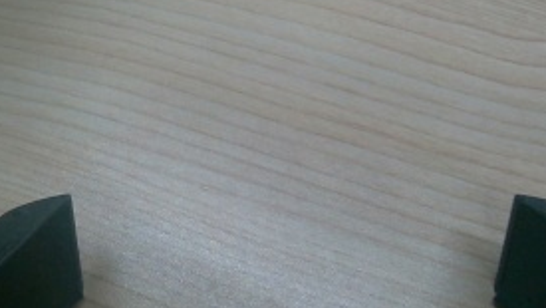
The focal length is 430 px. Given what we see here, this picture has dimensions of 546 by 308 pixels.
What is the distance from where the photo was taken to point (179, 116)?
0.12 meters

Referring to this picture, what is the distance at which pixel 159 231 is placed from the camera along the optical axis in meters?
0.10

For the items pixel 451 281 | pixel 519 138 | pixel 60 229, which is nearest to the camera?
pixel 60 229

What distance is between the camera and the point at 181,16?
0.14 meters

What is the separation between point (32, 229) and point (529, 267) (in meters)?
0.09

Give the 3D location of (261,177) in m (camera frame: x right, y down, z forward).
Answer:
(-0.003, 0.006, 0.110)

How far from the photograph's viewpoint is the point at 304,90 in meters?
0.12

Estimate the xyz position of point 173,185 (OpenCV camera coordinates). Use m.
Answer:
(-0.025, 0.008, 0.108)

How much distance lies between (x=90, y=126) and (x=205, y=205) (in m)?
0.04

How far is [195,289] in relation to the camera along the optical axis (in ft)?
0.31

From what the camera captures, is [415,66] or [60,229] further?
[415,66]

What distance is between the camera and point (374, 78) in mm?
127

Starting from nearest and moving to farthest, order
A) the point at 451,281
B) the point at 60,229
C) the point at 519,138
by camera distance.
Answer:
the point at 60,229 → the point at 451,281 → the point at 519,138

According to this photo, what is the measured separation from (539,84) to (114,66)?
12.3cm

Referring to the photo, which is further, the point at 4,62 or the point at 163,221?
the point at 4,62

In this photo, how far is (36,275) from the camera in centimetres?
6.6

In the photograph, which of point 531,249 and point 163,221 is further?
point 163,221

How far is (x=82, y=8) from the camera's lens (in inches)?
5.36

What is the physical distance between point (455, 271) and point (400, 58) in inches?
2.49

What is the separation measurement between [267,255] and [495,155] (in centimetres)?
6.6

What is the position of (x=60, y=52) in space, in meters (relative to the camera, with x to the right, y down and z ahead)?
(-0.063, -0.030, 0.127)

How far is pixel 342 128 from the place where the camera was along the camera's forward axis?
119 mm

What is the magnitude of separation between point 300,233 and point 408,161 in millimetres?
35
